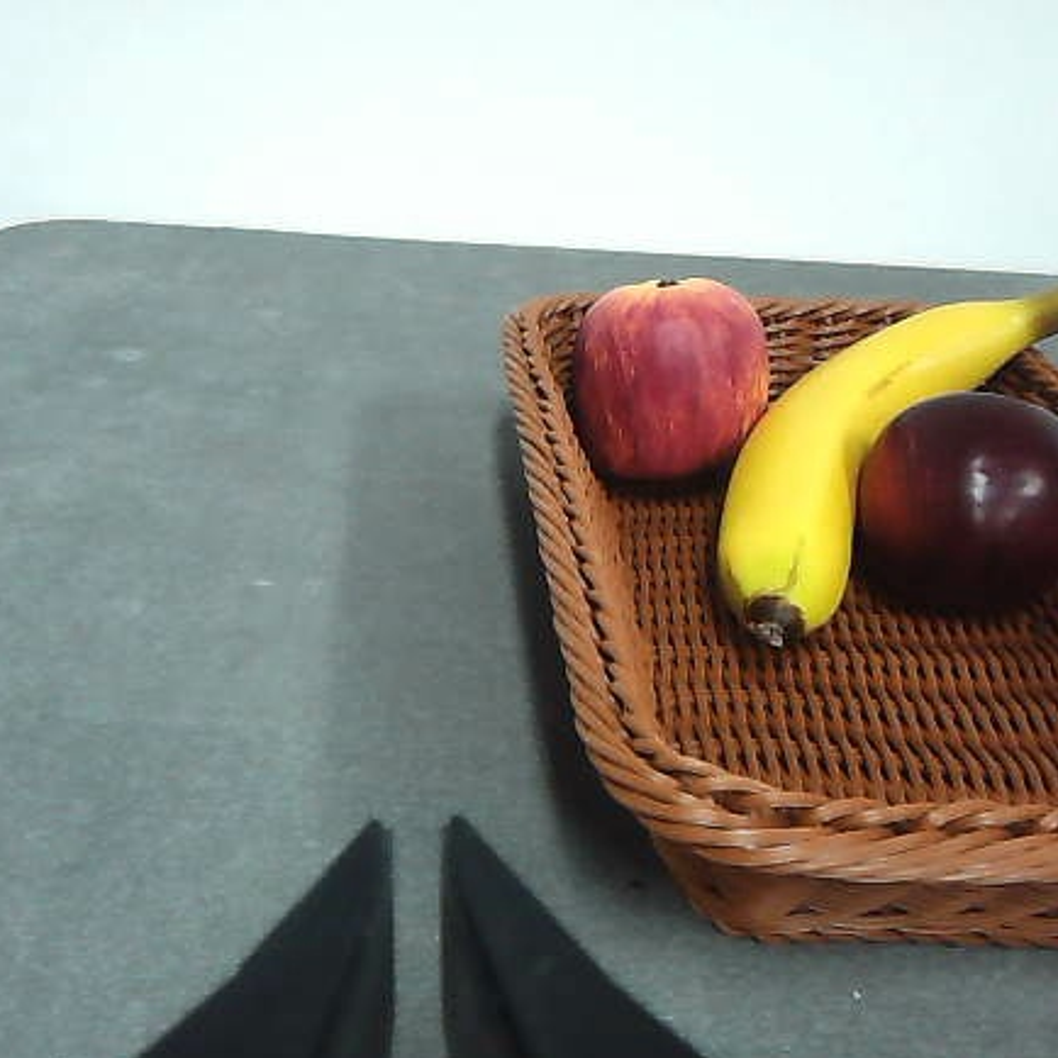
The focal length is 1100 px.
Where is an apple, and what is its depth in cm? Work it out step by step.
Location: (669, 371)
Edge pixels: (577, 388), (769, 370)
Apparent size = √((769 - 577)² + (388 - 370)²) = 193 px
True size ≈ 6.6 cm
Depth = focal length × true size / apparent size = 1100 × 6.6 / 193 = 37.6 cm
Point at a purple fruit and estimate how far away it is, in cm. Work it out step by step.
Location: (973, 496)
Edge pixels: (972, 393), (972, 613)
Apparent size = 613 - 393 = 220 px
True size ≈ 6.7 cm
Depth = focal length × true size / apparent size = 1100 × 6.7 / 220 = 33.5 cm
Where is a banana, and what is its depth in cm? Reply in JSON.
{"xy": [827, 440], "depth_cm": 36.1}
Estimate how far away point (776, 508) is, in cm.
33.4
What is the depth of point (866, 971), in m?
0.250
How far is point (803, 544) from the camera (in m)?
0.320
